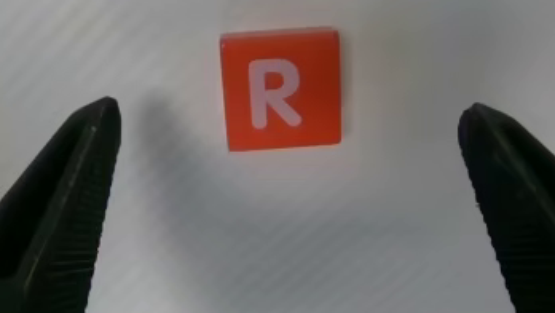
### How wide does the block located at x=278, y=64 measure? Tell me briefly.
Around 0.029 meters, I'd say.

